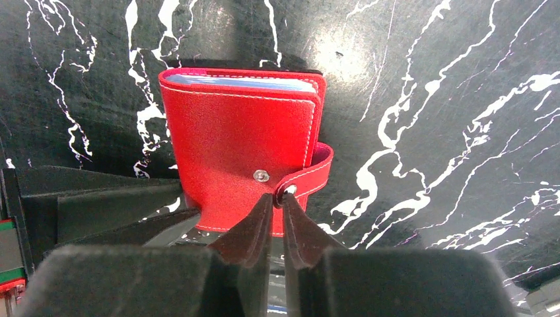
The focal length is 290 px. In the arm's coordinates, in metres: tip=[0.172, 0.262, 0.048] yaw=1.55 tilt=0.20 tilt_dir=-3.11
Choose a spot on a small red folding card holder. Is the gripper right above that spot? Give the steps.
Small red folding card holder: at (244, 121)
Going straight down, the gripper lands at: (276, 198)
Error right in the picture ≈ -0.016 m
Error up in the picture ≈ 0.039 m
Picture right, in the arm's axes = (cos(yaw), sin(yaw)) = (cos(1.55), sin(1.55)) = (0.021, 1.000)
Picture up, in the arm's axes = (-sin(yaw), cos(yaw)) = (-1.000, 0.021)
Move = error right × picture right + error up × picture up = -0.016 × (0.021, 1.000) + 0.039 × (-1.000, 0.021) = (-0.039, -0.015) m
Target = tip + move = (0.172, 0.262) + (-0.039, -0.015) = (0.133, 0.247) m
Length of the move = √((-0.039)² + (-0.015)²) = 0.042 m
Lined up (within 0.02 m)? 0.042 ≥ 0.02, so no
